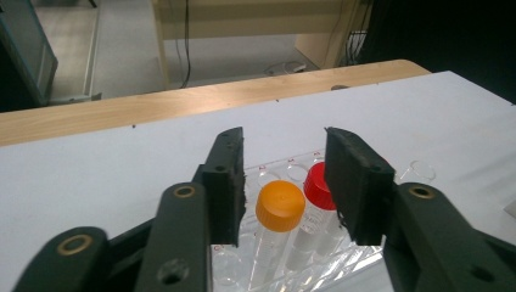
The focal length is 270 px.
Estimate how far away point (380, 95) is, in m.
0.43
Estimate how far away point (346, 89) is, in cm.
43.9
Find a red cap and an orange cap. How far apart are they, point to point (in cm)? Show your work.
Red cap: pixel (318, 194), depth ~ 9.9 cm
Orange cap: pixel (280, 203), depth ~ 9.6 cm
Difference in the image plane ~ 1.5 cm
Depth difference = 9.9 - 9.6 = 0.3 cm
Total distance = sqrt(difference in the image plane**2 + depth difference**2) = sqrt(1.5**2 + 0.3**2) = 1.5 cm
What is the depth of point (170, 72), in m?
1.75
